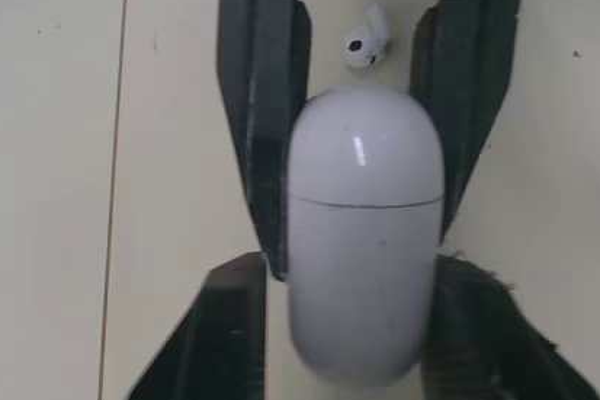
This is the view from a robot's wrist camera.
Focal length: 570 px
### What width must the gripper clear to close on the white earbud case at [363, 297]?
0.8 in

### Compute the real length of the white earbud case at [363, 297].
A. 3.5 in
B. 1.7 in
B.

### Estimate how far from the lens the white earbud case at [363, 297] is.
A. 9.7 in
B. 3.0 in
C. 17.2 in
D. 5.4 in
B.

